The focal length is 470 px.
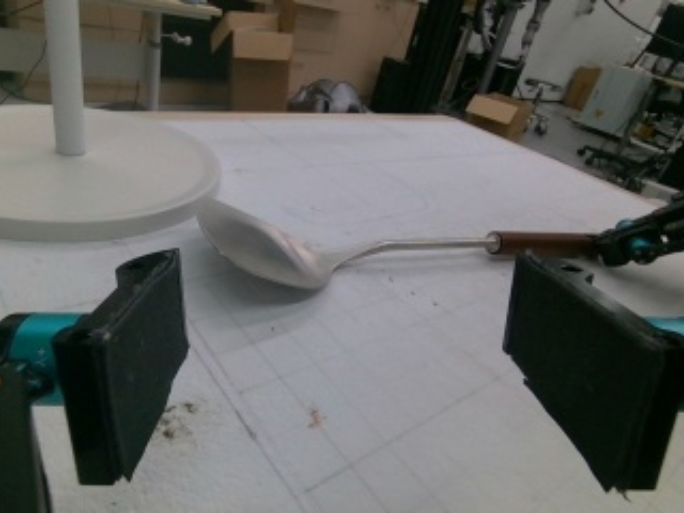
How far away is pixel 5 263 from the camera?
217 mm

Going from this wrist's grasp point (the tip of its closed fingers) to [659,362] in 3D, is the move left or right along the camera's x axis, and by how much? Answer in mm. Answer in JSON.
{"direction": "right", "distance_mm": 45}

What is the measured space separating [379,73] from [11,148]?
3.40 metres

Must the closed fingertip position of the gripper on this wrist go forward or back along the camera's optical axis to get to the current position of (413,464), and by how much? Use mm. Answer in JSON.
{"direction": "forward", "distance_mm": 67}

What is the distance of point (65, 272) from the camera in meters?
0.22

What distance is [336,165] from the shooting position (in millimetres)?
448

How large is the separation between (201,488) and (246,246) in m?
0.12

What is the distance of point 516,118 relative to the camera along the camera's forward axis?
2.94 metres

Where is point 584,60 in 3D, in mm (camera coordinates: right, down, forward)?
(2481, -2015, 4976)

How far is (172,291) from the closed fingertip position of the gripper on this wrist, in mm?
41

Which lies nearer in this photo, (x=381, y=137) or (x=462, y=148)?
(x=381, y=137)

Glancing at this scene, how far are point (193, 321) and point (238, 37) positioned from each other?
218.0 centimetres

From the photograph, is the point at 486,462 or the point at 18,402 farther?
the point at 486,462

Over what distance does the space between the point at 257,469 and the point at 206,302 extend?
0.312 feet

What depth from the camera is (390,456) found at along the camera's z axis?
181mm

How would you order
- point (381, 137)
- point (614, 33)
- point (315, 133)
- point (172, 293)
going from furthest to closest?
point (614, 33), point (381, 137), point (315, 133), point (172, 293)

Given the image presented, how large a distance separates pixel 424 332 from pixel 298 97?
8.967 ft

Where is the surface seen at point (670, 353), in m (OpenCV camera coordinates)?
(0.045, 0.013, 0.068)

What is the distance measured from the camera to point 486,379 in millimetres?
235

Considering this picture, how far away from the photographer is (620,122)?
183.66 inches

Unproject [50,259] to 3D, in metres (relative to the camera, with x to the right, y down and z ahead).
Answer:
(-0.152, 0.002, 0.228)

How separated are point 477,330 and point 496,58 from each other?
376.5 cm

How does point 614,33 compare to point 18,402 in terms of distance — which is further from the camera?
point 614,33

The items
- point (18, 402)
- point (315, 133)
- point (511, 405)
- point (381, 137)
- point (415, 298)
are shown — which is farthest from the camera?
point (381, 137)

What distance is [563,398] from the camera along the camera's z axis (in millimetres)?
90

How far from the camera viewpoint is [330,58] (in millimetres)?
3109

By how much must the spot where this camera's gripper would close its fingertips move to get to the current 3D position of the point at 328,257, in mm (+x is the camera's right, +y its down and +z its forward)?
(-9, -7, 177)
